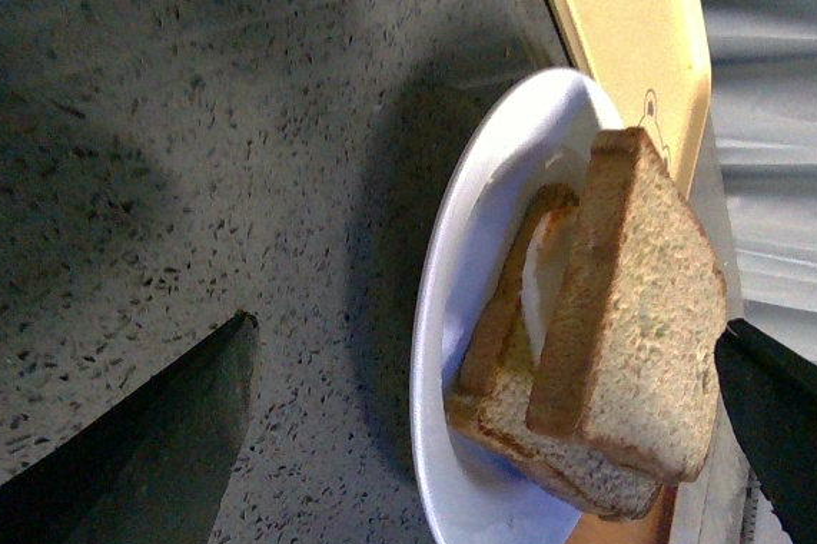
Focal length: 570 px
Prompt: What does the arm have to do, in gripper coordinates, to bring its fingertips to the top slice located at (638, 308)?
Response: 0.064 m to the right, 0.062 m down, 0.082 m forward

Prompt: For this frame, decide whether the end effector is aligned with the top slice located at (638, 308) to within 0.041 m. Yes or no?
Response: no

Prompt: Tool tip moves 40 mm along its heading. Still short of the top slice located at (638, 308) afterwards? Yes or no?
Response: yes

